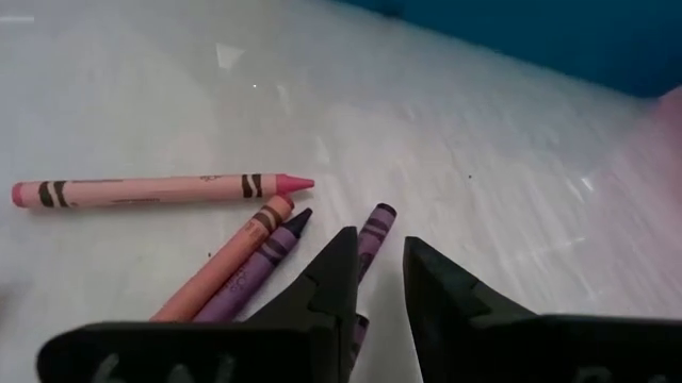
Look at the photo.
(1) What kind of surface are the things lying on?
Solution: They are on a shiny, whitish-grey surface.
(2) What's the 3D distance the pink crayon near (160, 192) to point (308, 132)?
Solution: Best guess: 0.058 metres.
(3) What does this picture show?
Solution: A black gripper is reaching toward several pink, orange and purple crayons, with part of a blue object at the top right.
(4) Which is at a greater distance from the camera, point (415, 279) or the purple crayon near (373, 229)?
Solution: The purple crayon near (373, 229).
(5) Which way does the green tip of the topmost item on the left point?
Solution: Its tip is pink, not green, and points right.
